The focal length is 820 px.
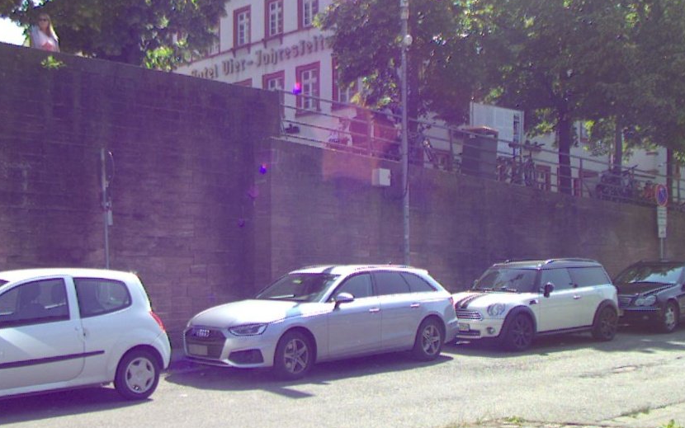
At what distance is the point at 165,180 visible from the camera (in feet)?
43.9

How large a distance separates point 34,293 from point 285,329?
3.23 meters

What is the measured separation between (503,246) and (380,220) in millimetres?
3819

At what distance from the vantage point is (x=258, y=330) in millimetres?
10268

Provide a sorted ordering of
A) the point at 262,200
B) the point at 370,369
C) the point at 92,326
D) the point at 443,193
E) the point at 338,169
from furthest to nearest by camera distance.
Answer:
the point at 443,193
the point at 338,169
the point at 262,200
the point at 370,369
the point at 92,326

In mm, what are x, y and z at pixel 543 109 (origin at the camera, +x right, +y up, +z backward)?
(6738, 3437, -29642)

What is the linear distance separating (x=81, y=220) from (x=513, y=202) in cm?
1045

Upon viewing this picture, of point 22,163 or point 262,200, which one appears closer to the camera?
point 22,163

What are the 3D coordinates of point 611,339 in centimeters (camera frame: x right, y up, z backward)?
(481, -221, -1566)

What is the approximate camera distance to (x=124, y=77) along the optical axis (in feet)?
42.3

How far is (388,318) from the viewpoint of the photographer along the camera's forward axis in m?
12.0

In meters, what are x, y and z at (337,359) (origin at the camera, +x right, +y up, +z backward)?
(-0.09, -1.93, -11.35)

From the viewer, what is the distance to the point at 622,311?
17246 mm

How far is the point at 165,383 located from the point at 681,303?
37.9 ft

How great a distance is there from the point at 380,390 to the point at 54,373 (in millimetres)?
3876

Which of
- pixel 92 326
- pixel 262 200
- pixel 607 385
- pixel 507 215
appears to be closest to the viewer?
pixel 92 326

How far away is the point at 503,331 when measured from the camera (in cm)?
1381

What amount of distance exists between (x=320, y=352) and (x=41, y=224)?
4.51 metres

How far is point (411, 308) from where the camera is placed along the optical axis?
12.4 metres

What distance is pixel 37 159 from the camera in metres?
11.7

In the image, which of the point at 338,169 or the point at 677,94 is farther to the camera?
the point at 677,94

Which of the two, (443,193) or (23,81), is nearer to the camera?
(23,81)

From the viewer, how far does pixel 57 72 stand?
12.0 metres
